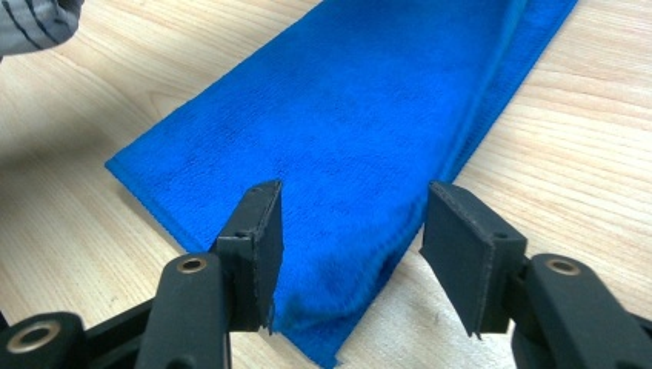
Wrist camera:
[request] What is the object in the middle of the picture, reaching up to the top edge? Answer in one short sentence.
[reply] It is a blue cloth that looks like a towel.
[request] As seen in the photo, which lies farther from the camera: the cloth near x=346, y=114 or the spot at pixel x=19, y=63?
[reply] the spot at pixel x=19, y=63
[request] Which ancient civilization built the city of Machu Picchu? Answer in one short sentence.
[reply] The Inca built Machu Picchu.
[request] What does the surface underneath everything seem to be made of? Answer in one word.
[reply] Wood
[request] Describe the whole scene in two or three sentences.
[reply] A bright blue cloth lies on a pale surface with a wood grain, with one side folded over. The two black jaws of a gripper reach in from the bottom of the picture, on either side of the cloth's lower end. Part of a grey object with dark stripes shows in the top left corner.
